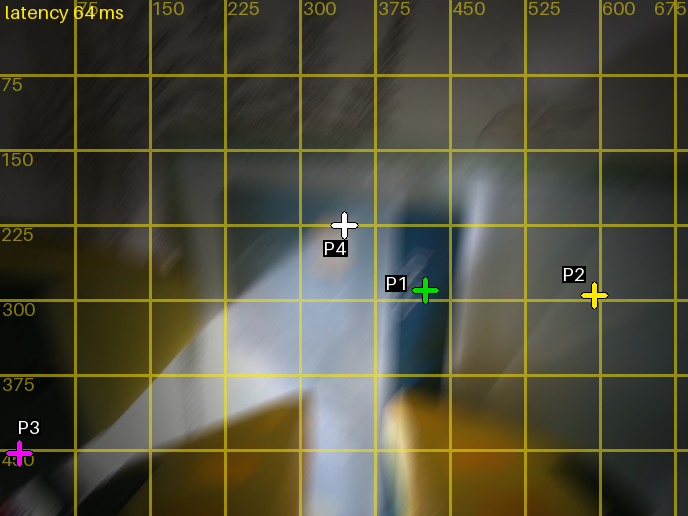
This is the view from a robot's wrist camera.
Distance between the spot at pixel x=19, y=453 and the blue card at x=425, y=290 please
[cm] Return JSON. {"result_cm": 8.7}
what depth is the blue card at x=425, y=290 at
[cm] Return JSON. {"result_cm": 8.4}
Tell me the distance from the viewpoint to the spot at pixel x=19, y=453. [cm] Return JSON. {"result_cm": 8.3}
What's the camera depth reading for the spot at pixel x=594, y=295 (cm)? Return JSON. {"result_cm": 7.1}
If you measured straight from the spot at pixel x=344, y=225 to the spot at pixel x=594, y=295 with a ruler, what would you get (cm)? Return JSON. {"result_cm": 4.8}
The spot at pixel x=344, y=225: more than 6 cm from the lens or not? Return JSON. {"result": true}
